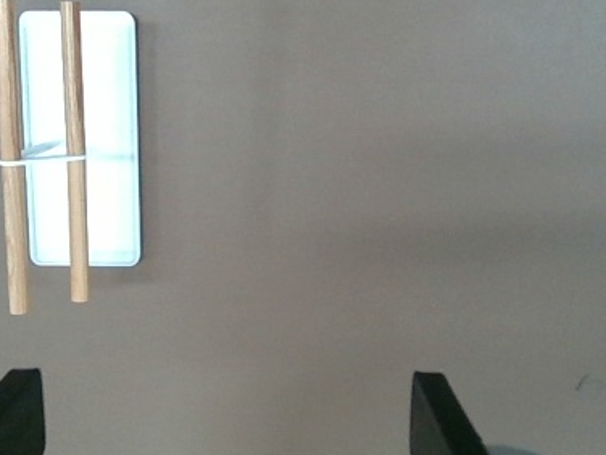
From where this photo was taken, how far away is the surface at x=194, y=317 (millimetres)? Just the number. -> 625
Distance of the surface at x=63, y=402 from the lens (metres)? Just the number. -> 0.637
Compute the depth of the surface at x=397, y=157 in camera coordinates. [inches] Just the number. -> 23.7
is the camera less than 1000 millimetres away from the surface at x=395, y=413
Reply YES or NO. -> YES.
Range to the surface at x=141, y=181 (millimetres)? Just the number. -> 591
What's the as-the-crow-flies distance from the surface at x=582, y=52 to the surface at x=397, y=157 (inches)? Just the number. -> 7.9
